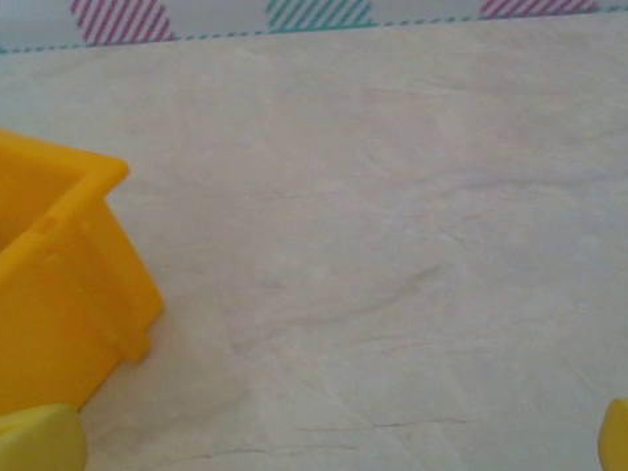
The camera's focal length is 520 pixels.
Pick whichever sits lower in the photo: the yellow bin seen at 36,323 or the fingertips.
The fingertips.

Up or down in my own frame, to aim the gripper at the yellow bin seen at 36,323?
Down.

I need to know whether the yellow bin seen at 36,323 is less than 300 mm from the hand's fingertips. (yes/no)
Yes.

